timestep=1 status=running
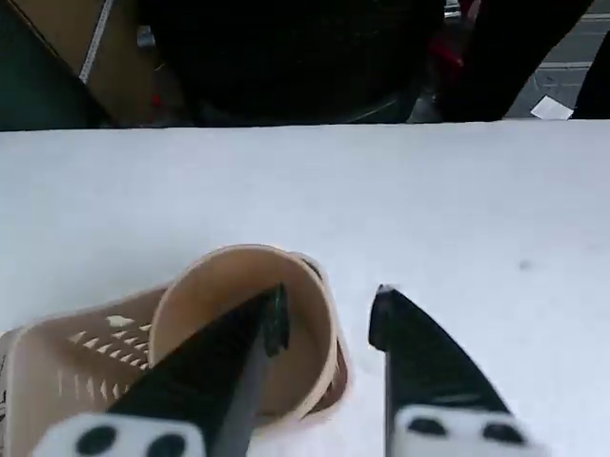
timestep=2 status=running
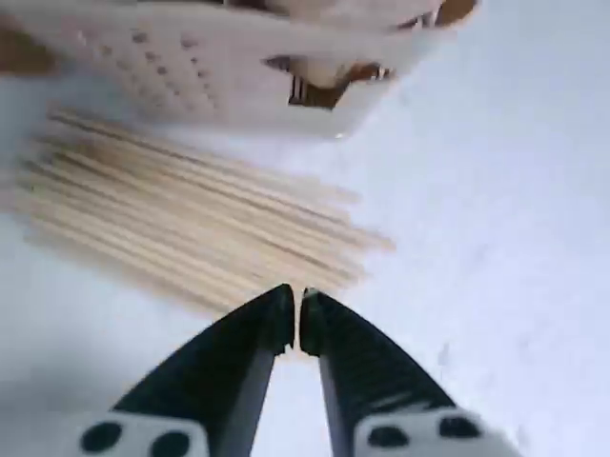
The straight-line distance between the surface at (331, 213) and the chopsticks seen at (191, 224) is 85 mm.
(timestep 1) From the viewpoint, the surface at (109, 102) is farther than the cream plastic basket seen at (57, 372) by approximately 891 mm.
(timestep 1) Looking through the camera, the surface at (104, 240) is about 387 mm away.
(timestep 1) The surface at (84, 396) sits 237 mm from the camera.
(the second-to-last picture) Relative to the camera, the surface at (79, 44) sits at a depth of 1019 mm.
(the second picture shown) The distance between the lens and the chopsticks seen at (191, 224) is 257 mm.
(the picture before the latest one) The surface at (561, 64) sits 1222 mm from the camera.
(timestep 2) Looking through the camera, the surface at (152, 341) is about 257 mm away.
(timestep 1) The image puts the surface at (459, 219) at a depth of 375 mm.
